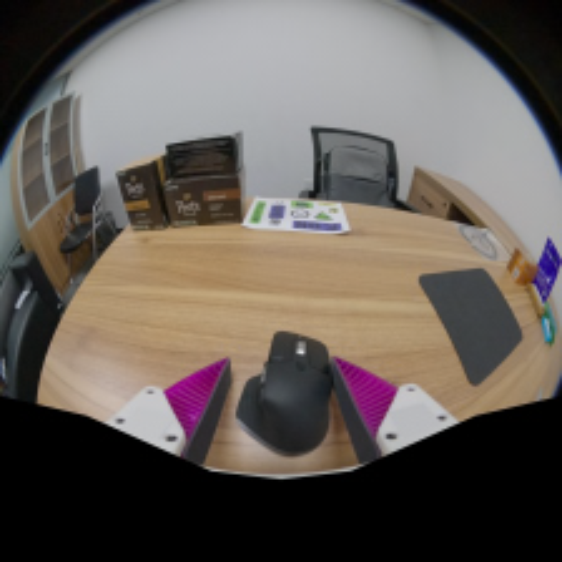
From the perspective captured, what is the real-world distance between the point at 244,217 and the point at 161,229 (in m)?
0.175

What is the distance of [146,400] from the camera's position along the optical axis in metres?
0.082

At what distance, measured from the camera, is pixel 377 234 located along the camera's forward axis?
39.1cm

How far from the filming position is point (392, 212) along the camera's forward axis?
478 millimetres

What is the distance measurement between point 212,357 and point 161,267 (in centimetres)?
18.5

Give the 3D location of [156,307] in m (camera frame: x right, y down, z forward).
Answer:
(-0.165, 0.036, 0.256)

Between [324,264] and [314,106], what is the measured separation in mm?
1393

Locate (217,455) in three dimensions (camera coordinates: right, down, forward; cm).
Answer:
(-5.7, 15.4, 13.9)

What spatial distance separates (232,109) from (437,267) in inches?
60.21

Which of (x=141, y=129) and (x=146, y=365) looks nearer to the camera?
(x=146, y=365)

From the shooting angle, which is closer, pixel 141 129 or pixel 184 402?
pixel 184 402

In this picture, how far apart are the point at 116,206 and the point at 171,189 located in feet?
6.358

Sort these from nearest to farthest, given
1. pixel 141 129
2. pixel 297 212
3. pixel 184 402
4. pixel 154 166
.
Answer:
pixel 184 402 < pixel 154 166 < pixel 297 212 < pixel 141 129

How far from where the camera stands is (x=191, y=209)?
0.372 metres

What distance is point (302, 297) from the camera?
0.276 metres

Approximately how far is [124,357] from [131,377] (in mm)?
31

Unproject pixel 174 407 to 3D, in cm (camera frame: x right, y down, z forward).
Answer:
(-5.3, 6.4, 8.6)

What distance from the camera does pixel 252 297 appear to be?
0.902 feet

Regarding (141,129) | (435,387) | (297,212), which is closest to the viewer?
(435,387)

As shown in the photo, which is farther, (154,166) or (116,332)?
(154,166)

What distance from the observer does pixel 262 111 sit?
115.1 centimetres

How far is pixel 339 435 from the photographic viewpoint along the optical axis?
0.511 ft

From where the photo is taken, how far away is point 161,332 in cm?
23.0
